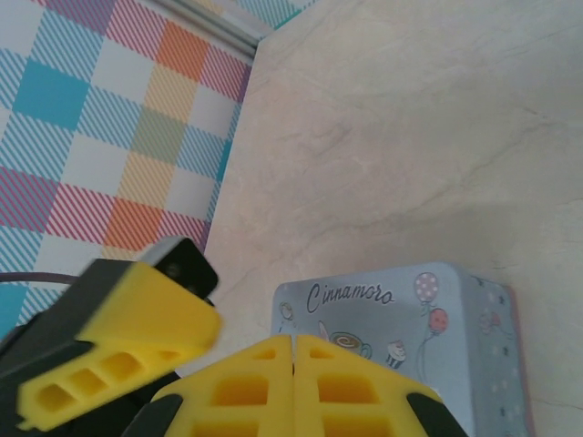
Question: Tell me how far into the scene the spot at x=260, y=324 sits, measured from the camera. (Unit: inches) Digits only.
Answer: 18.1

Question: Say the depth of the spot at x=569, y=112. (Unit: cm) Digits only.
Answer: 23.5

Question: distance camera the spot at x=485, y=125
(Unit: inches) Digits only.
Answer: 11.0

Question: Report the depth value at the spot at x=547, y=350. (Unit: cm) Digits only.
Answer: 21.4

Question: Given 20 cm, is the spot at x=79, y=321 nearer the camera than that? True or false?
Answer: true

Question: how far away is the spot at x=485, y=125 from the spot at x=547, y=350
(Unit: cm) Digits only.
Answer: 16.7

